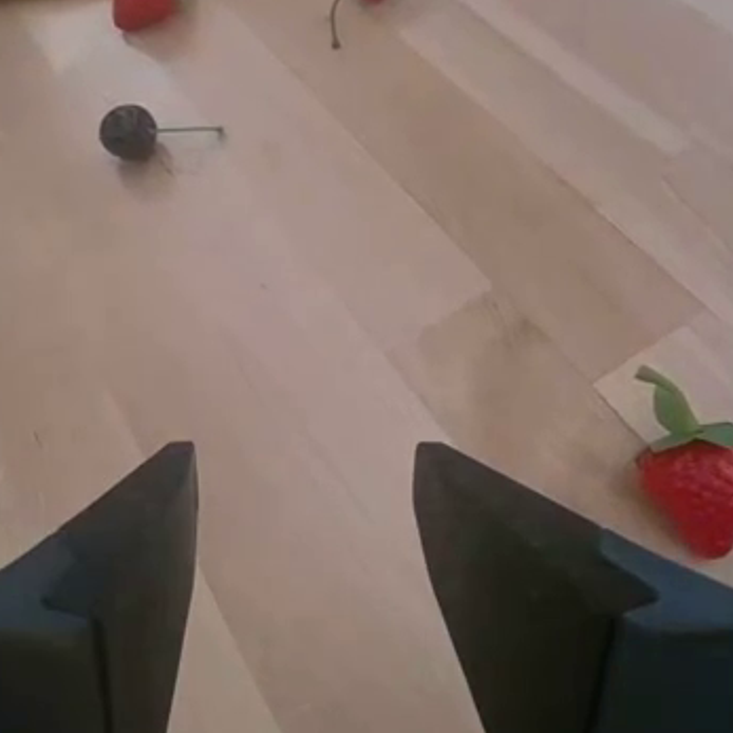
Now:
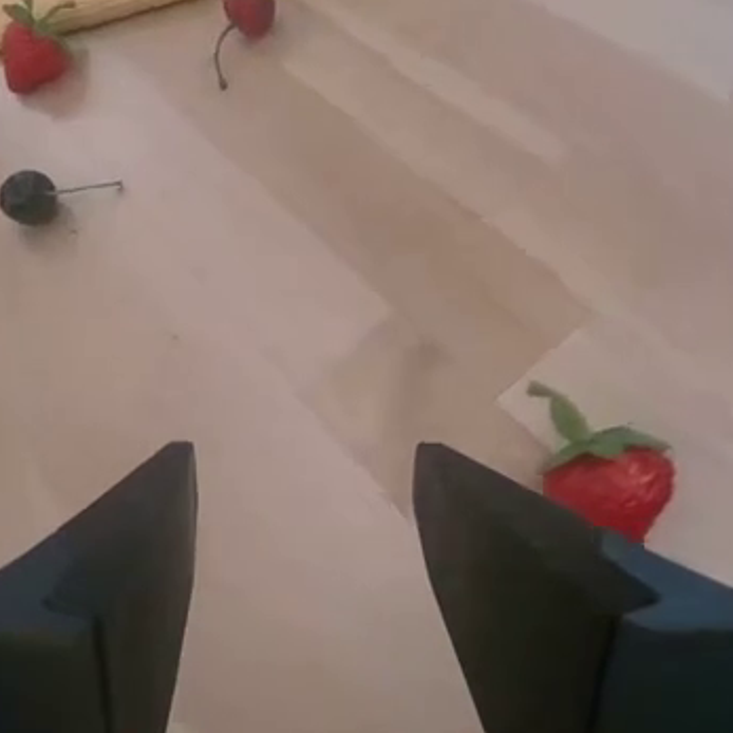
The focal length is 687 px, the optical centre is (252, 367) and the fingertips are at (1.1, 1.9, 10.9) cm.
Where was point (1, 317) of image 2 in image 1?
[90, 250]
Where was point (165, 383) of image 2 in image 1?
[252, 330]
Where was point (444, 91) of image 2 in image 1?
[565, 75]
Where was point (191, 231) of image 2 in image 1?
[291, 184]
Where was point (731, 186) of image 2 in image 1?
out of view
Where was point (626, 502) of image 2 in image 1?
out of view
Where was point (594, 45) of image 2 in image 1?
[729, 44]
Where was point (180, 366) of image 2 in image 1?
[269, 315]
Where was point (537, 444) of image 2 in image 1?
[632, 432]
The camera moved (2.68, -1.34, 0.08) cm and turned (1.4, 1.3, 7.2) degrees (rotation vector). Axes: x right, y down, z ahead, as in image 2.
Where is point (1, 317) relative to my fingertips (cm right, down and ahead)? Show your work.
Match in image 1: (90, 250)
Lens distortion: small
Corrected for the turn = (90, 250) rotated by (-1.4, -1.3, -7.2) degrees = (62, 289)
Parallax in x = 62 − 1 = 61 px
Pixels from centre = 62 − 252 = -190 px
Depth = (focal length × move right − pixels from centre × move ahead) ÷ parallax = (687 × 2.68 − (-190) × 0.08) ÷ 61 = (1841.16 − (-15.2)) ÷ 61 = 1856.36 ÷ 61 = 30.4 cm
Right of the camera = (x − centre x) × depth ÷ focal length = (1 − 252) × 30.4 ÷ 687 = -11.1 cm
Down from the camera = (y − centre y) × depth ÷ focal length = (317 − 367) × 30.4 ÷ 687 = -2.2 cm
Offset = (right, down, depth) − fingertips = (-11.1, -2.2, 30.4) − (1.1, 1.9, 10.9) = (-12.2, -4.1, 19.5) cm
Between the fingers? no
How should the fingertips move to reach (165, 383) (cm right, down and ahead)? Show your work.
Match in image 1: (252, 330)
Lens distortion: small
Corrected for the turn = (252, 330) rotated by (-1.4, -1.3, -7.2) degrees = (233, 348)
Parallax in x = 233 − 165 = 68 px
Pixels from centre = 233 − 252 = -19 px
Depth = (focal length × move right − pixels from centre × move ahead) ÷ parallax = (687 × 2.68 − (-19) × 0.08) ÷ 68 = (1841.16 − (-1.52)) ÷ 68 = 1842.68 ÷ 68 = 27.1 cm
Right of the camera = (x − centre x) × depth ÷ focal length = (165 − 252) × 27.1 ÷ 687 = -3.4 cm
Down from the camera = (y − centre y) × depth ÷ focal length = (383 − 367) × 27.1 ÷ 687 = 0.6 cm
Offset = (right, down, depth) − fingertips = (-3.4, 0.6, 27.1) − (1.1, 1.9, 10.9) = (-4.5, -1.3, 16.2) cm
Between the fingers? no
